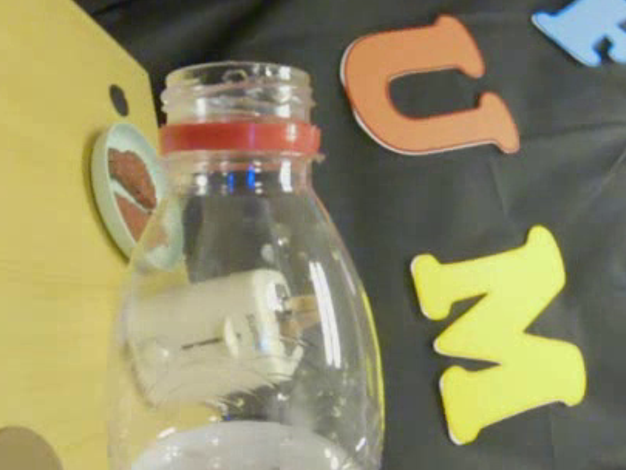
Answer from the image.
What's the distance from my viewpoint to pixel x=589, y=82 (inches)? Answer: 37.0in
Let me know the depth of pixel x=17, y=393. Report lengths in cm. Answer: 33.5cm
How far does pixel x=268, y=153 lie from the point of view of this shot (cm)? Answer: 9.5cm
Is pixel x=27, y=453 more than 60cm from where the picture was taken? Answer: no
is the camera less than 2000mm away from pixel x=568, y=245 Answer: yes
